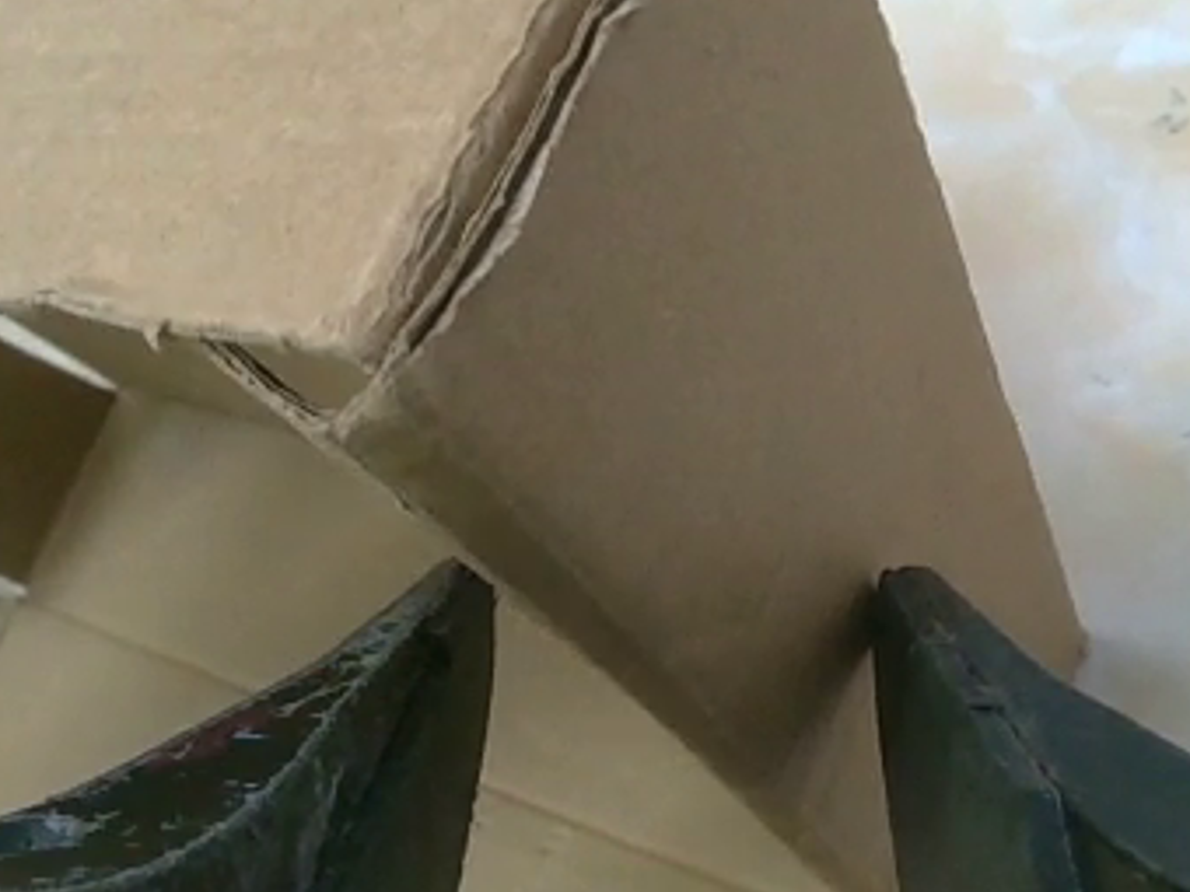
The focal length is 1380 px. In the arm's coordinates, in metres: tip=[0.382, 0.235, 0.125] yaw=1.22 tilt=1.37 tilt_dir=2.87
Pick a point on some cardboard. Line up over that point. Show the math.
Cardboard: pixel (428, 85)
Spot straight below the gripper: (669, 613)
Offset right in the picture: about 0.015 m, ignoring height (the point only appears left of the landing spot because of the viewpoint)
Offset up in the picture: about 0.008 m
Picture right, in the arm's axes = (cos(yaw), sin(yaw)) = (cos(1.22), sin(1.22)) = (0.344, 0.939)
Picture up, in the arm's axes = (-sin(yaw), cos(yaw)) = (-0.939, 0.344)
Move = offset right * picture right + offset up * picture up = 0.015 * (0.344, 0.939) + 0.008 * (-0.939, 0.344) = (-0.002, 0.017) m
Target = tip + move = (0.382, 0.235) + (-0.002, 0.017) = (0.380, 0.252) m
Distance to move = sqrt((-0.002)^2 + 0.017^2) = 0.017 m
Lined up already (within 0.02 m)? 0.017 < 0.02, so yes
